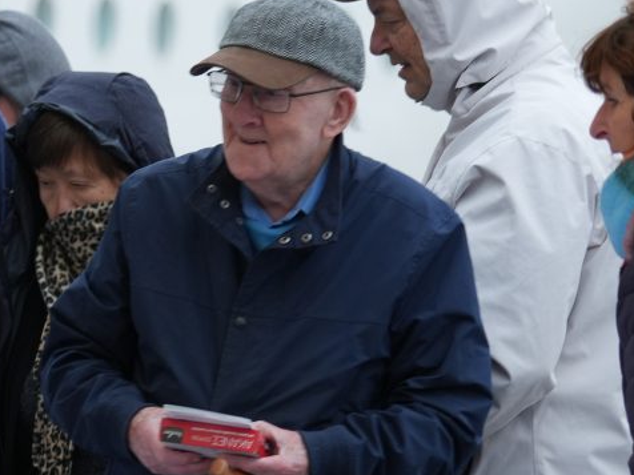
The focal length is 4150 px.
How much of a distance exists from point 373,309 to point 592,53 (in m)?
0.68

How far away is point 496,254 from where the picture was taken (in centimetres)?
713

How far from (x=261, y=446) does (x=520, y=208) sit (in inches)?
37.9

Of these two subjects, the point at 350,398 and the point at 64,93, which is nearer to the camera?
the point at 350,398

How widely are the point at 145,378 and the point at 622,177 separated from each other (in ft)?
3.96

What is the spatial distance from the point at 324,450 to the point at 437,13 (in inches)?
51.3

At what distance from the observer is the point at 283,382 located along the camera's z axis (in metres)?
6.69

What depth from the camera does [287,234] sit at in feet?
22.1

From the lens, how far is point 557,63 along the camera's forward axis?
771 centimetres

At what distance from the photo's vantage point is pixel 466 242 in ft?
22.6

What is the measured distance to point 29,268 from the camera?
26.5 feet

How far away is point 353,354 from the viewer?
263 inches

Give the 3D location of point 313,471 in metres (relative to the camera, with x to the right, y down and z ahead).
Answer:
(-0.01, 0.36, 6.44)

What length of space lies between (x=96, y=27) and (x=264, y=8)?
84.3ft

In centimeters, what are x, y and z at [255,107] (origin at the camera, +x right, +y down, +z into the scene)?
(-10, -22, 685)

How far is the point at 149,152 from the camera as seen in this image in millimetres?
8189

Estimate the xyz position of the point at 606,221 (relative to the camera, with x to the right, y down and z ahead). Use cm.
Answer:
(43, -2, 617)

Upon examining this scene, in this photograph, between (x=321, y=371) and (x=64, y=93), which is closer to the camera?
(x=321, y=371)

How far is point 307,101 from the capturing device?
6.85 m

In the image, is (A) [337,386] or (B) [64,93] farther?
(B) [64,93]

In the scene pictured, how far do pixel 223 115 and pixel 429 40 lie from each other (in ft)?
2.29
